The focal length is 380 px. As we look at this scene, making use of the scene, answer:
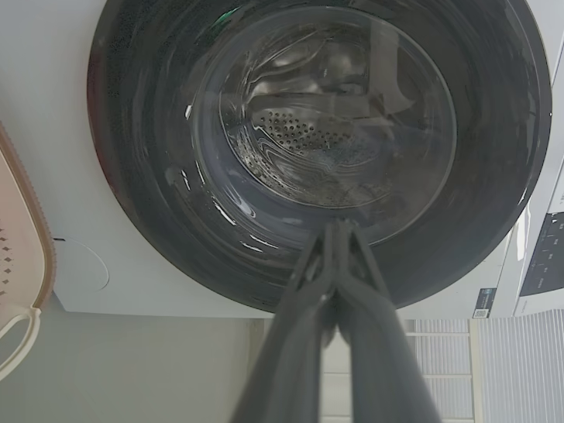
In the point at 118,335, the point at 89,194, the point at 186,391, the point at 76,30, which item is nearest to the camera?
the point at 76,30

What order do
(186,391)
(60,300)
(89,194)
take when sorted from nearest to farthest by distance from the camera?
(89,194)
(60,300)
(186,391)

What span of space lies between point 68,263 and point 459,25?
0.625 metres

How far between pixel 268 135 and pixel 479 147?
0.259 m

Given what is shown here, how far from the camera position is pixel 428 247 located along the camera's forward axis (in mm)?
466

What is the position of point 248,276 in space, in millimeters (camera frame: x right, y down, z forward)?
(-43, 87, 528)

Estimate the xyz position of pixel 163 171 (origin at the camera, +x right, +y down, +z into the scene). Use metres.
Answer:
(-0.133, -0.046, 0.467)

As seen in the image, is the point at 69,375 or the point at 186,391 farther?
the point at 186,391

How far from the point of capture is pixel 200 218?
0.498 m

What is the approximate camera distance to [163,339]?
1068 millimetres

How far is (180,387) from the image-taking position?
1.150 m

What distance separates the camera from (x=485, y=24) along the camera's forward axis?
322 millimetres

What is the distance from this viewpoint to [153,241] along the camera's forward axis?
1.663 ft

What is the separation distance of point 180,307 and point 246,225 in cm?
22.2

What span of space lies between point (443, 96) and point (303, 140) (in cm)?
18.1

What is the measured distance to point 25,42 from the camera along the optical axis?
1.474 feet

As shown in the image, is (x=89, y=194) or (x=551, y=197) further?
(x=89, y=194)

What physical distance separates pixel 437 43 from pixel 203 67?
0.249 metres

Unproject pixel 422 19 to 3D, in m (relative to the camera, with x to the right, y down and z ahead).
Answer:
(0.135, -0.187, 0.347)

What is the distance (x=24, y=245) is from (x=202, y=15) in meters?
0.350

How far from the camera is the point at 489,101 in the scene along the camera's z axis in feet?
1.183

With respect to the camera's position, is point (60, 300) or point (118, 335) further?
point (118, 335)

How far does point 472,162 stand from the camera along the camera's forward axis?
40.2cm
